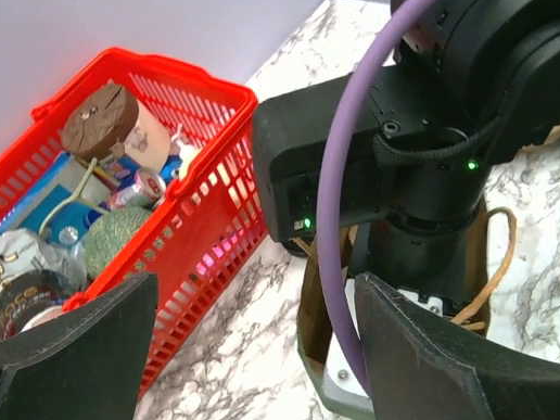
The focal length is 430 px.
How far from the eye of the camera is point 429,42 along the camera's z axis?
0.173 metres

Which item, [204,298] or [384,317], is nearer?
[384,317]

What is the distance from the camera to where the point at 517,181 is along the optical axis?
1.958 feet

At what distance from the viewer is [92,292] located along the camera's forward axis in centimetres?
40.7

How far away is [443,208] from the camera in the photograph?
0.728 ft

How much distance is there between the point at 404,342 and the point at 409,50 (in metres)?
0.154

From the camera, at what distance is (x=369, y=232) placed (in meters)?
0.278

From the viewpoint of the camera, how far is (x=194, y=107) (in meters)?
0.599

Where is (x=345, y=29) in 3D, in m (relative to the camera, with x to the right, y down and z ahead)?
(0.135, -0.371, 0.892)

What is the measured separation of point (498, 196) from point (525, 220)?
4.9 centimetres

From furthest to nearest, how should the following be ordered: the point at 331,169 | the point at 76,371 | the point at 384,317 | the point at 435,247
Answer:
the point at 435,247 → the point at 331,169 → the point at 384,317 → the point at 76,371

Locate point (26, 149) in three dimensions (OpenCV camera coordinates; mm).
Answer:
(-360, -86, 597)

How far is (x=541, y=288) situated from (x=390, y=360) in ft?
1.642

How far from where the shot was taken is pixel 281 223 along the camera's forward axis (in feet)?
0.659

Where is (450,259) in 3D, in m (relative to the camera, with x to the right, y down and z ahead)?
(0.109, 0.032, 0.272)

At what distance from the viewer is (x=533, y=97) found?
0.152 m

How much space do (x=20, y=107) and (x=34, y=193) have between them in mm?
122

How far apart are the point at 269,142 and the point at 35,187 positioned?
0.546 metres

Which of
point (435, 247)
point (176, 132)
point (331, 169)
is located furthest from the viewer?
point (176, 132)

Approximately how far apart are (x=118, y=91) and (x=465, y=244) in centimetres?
50.1

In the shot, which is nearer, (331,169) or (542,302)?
(331,169)

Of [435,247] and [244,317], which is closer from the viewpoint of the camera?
[435,247]

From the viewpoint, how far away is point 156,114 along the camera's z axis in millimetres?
701
